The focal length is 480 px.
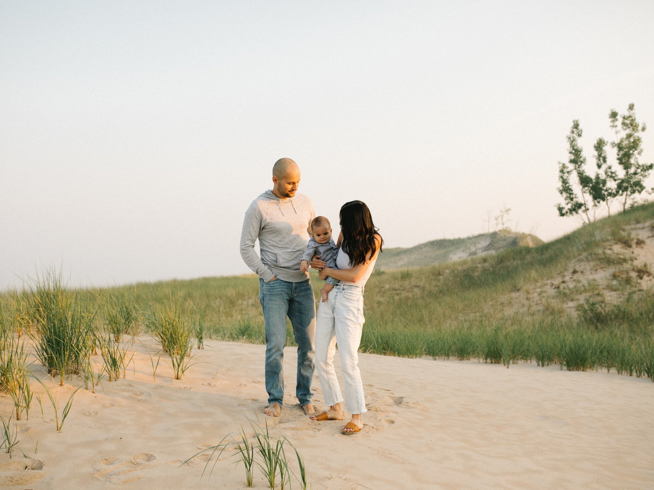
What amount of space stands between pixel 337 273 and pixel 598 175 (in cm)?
3236

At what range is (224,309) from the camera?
20.6 meters

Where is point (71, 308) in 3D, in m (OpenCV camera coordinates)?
(-2.87, 0.72, 5.42)

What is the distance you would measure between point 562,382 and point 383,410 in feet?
13.6

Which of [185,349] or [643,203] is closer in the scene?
[185,349]

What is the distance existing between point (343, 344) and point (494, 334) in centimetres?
809

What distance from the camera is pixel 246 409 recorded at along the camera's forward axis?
15.8ft

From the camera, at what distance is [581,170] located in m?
31.6

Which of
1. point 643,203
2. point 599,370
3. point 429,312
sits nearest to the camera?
point 599,370

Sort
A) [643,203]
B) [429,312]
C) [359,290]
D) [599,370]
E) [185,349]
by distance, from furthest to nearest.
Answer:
[643,203]
[429,312]
[599,370]
[185,349]
[359,290]

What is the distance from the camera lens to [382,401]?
18.4 feet

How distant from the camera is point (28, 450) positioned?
3.60 m

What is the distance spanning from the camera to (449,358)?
10.7 m

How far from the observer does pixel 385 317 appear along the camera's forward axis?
18.2 metres

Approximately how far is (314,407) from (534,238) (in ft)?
119

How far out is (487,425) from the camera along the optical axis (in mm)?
5045

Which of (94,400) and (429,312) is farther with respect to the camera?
(429,312)

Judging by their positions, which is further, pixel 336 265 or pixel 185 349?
pixel 185 349

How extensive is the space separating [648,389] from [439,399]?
12.8ft

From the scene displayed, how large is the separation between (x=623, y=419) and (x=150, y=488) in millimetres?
5267

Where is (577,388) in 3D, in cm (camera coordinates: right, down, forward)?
(383, 219, 733)

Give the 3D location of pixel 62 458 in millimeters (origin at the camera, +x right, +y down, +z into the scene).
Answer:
(-1934, 1564, 3522)

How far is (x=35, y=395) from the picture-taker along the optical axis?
4.40 m
